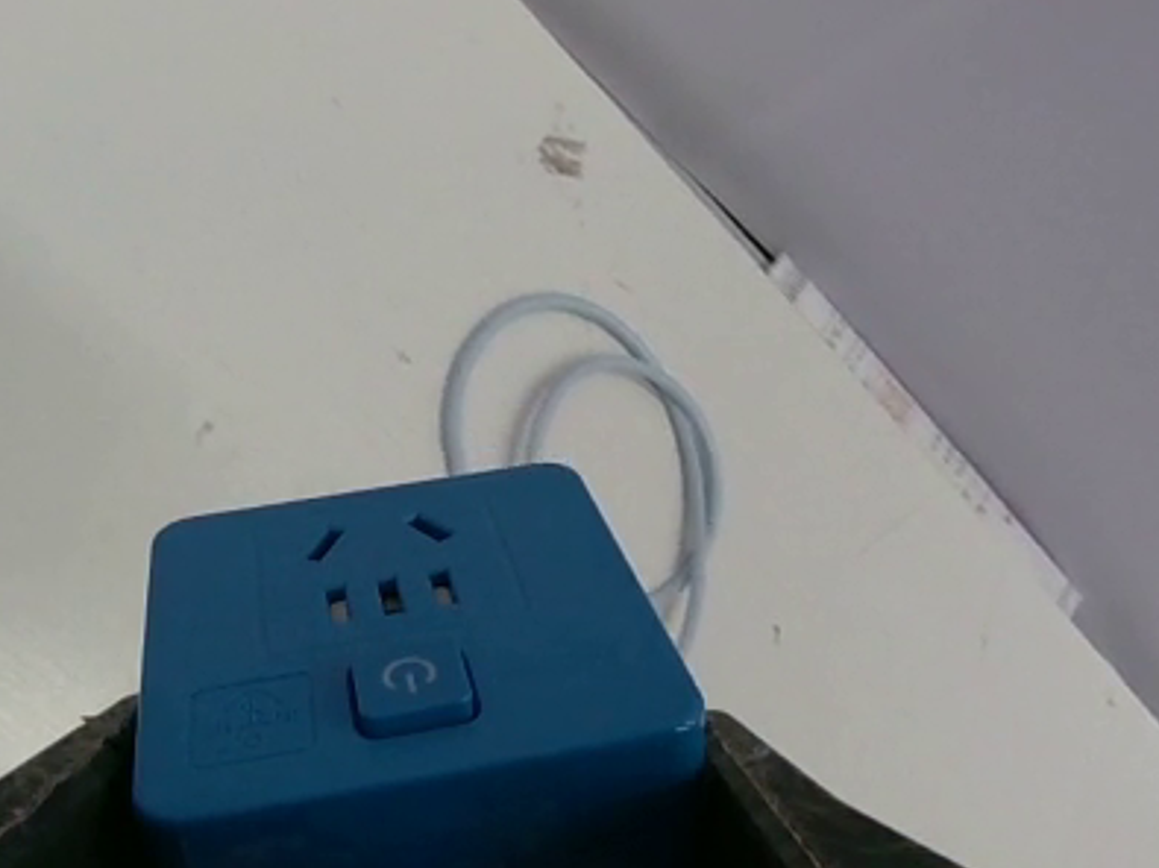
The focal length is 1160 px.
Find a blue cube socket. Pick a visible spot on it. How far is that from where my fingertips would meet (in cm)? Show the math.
Where the fingertips would meet: pixel (432, 733), depth ≈ 14.9 cm
Blue cube socket: pixel (409, 796), depth ≈ 11.3 cm
Ahead = object depth - fingertip depth = 11.3 - 14.9 = -3.6 cm
Right of the fingertips ≈ -0.1 cm
Down from the fingertips ≈ 0.2 cm
Total distance = √(ahead² + right² + down²) = √((-3.6)² + (-0.1)² + 0.2²) = 3.6 cm
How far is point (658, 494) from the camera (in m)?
0.579
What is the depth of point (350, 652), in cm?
12.8
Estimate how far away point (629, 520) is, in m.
0.566
